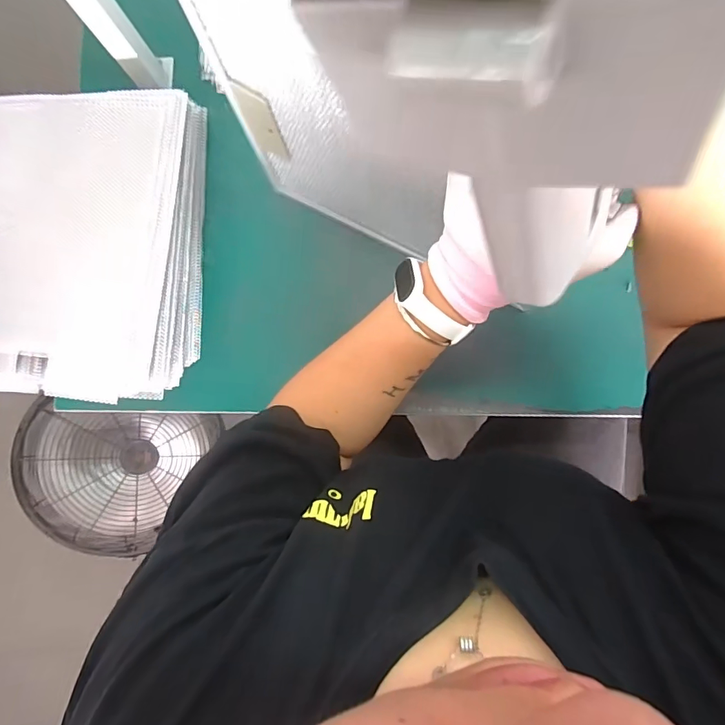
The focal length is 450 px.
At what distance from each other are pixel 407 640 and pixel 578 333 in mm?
386

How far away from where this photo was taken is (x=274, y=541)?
273 mm

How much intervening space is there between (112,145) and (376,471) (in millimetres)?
458

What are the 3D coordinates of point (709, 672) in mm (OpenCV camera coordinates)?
(145, 129, 176)

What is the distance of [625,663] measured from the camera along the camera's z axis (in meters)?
0.188

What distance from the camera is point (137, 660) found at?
0.204m

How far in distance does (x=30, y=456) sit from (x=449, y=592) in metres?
1.001

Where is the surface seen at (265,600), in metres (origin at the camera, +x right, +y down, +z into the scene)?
(-0.053, 0.129, 0.232)

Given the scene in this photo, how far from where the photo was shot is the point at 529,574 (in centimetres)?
24.2

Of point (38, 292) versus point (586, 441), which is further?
point (586, 441)

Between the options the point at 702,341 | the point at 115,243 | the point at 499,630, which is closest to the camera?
the point at 499,630

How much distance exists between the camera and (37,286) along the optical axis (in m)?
0.505

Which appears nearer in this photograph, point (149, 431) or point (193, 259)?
point (193, 259)

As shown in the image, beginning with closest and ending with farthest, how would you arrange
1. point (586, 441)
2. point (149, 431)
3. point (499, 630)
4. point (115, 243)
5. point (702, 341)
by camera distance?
point (499, 630)
point (702, 341)
point (115, 243)
point (586, 441)
point (149, 431)

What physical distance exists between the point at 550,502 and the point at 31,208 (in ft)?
1.927

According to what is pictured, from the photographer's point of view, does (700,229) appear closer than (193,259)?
Yes

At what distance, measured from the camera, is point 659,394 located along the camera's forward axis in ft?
0.949

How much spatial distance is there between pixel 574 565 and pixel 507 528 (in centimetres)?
4.5

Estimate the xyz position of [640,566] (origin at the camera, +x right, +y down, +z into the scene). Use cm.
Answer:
(14.5, 10.7, 22.5)

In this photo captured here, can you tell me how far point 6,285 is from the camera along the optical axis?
504mm

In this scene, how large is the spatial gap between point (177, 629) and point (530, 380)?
1.420 feet

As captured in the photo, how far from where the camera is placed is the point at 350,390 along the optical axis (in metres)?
0.372

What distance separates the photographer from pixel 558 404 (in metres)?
0.502
